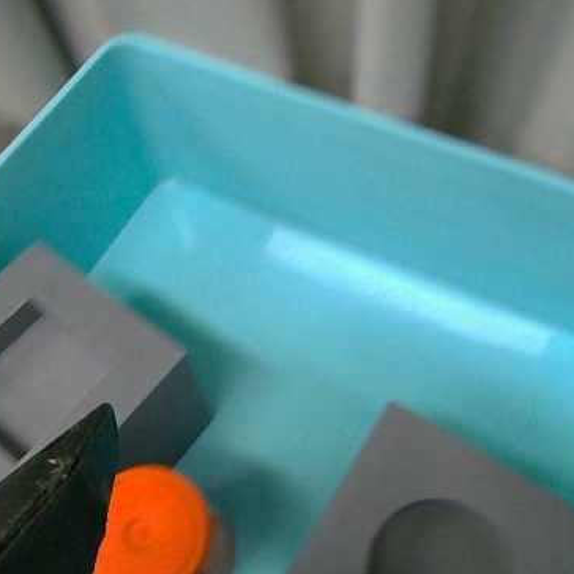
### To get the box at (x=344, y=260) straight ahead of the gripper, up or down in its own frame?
down

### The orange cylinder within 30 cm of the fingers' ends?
yes

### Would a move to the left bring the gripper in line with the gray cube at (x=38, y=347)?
yes

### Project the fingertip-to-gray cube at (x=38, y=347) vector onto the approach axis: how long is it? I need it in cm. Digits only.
13.7

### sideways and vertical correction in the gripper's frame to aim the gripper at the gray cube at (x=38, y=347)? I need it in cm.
left: 12.3, down: 8.6

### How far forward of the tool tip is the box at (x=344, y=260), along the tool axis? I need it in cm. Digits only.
24.2

